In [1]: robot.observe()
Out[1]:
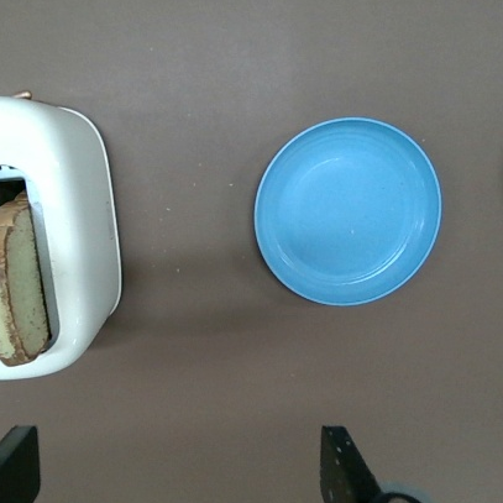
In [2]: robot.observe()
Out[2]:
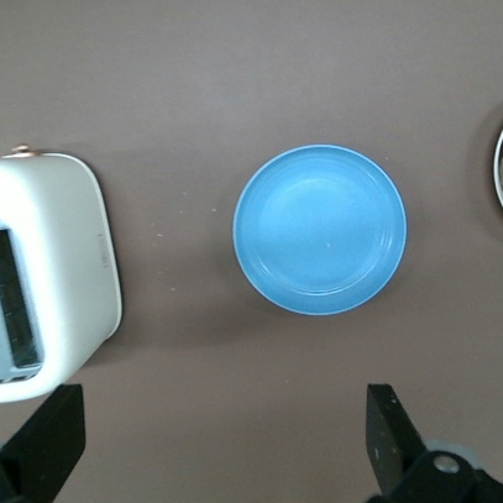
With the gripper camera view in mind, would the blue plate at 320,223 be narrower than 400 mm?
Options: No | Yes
Yes
